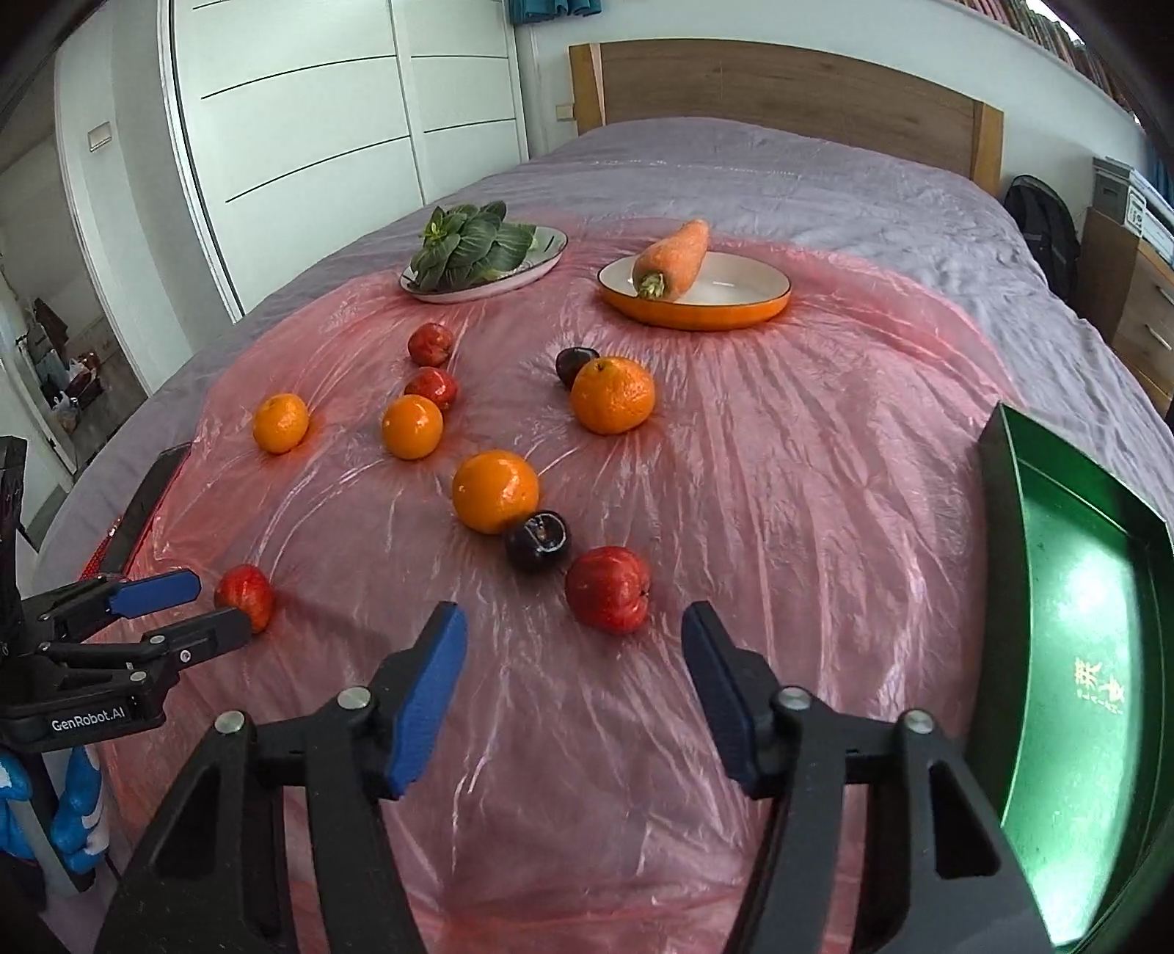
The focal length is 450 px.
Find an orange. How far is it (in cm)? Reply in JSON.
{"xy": [495, 485], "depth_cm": 19.6}
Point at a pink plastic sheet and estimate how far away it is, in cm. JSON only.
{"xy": [797, 481], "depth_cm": 19.1}
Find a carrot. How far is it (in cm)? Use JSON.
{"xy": [666, 269], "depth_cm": 31.7}
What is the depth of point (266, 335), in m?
0.34
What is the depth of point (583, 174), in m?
0.81
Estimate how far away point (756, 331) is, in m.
0.30
